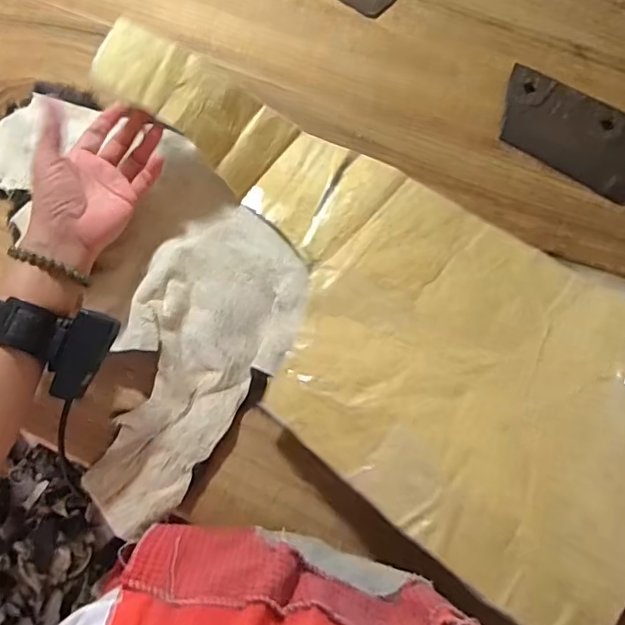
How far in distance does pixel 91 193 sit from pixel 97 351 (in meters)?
0.145

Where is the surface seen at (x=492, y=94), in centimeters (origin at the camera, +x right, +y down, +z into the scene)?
(18.9, -23.8, 57.8)

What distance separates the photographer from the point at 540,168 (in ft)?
1.885

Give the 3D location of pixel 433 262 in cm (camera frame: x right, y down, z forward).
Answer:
(10.9, -5.3, 52.4)

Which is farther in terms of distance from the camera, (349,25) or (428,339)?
(349,25)

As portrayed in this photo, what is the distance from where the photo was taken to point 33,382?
0.412 meters

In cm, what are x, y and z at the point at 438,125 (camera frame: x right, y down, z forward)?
(13.1, -20.5, 57.6)

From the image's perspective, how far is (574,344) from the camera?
1.635 feet

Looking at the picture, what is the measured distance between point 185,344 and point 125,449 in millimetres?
102

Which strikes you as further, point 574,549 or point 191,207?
point 191,207

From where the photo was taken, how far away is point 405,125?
0.575 meters

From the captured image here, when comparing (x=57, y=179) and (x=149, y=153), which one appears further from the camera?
(x=149, y=153)

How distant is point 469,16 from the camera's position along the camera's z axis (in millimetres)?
601

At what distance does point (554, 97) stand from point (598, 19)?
0.122m

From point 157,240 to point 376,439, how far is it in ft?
0.904

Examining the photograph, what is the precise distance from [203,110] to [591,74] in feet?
1.398

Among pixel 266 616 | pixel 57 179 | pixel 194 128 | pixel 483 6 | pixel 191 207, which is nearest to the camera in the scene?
pixel 266 616

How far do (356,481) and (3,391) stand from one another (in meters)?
0.275

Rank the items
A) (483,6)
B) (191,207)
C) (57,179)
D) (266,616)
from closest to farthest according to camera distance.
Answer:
(266,616)
(57,179)
(191,207)
(483,6)

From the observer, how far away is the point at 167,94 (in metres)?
0.459

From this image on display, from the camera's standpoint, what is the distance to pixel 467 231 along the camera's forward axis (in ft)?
1.771

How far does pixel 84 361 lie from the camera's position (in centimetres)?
42.4

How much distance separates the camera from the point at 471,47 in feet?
1.942
